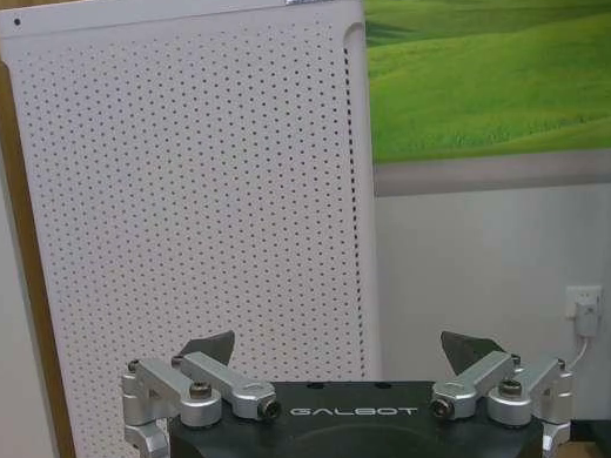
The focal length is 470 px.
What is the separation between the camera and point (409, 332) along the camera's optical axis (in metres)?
1.25

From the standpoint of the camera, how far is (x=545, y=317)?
3.886 ft

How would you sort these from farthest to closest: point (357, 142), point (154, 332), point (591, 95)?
point (591, 95) → point (154, 332) → point (357, 142)

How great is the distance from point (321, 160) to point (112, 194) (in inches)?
13.16

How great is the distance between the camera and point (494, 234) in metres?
1.17

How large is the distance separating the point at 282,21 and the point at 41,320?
2.189ft

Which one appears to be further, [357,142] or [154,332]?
[154,332]

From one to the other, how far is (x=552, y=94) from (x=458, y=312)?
1.926 feet

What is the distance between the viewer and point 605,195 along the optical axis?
1.11 meters

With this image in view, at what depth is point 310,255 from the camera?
702mm

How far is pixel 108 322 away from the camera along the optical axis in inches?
30.49

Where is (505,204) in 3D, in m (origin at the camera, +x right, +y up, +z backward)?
(0.502, 0.060, -1.149)

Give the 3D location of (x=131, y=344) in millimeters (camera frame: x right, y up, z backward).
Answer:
(-291, -193, -776)

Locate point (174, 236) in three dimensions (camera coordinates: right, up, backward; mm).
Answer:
(-204, -12, -730)

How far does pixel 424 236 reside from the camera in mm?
1197

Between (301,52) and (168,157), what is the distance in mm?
252

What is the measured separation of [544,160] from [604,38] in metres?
0.30

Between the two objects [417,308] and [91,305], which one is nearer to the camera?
[91,305]

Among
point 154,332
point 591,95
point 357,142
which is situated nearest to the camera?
point 357,142

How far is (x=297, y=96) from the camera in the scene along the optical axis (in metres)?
0.67

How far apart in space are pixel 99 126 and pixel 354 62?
397 millimetres

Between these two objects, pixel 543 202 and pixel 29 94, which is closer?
pixel 29 94

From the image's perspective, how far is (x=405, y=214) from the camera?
1.19m
